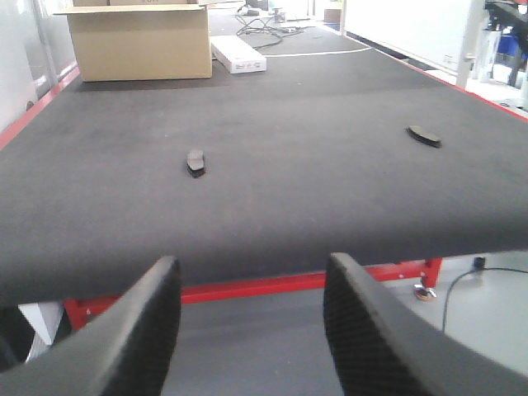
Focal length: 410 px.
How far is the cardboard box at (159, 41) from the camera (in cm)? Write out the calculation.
Actual span ≈ 44.4 cm
Endpoints: (73, 44), (209, 40)
Apparent span = sqrt((209 - 73)^2 + (44 - 40)^2) = 136 px
Depth = focal length * actual span / apparent span = 410 * 44.4 / 136 = 133.9 cm
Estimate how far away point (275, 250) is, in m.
0.612
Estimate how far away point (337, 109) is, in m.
1.121
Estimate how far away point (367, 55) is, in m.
1.723
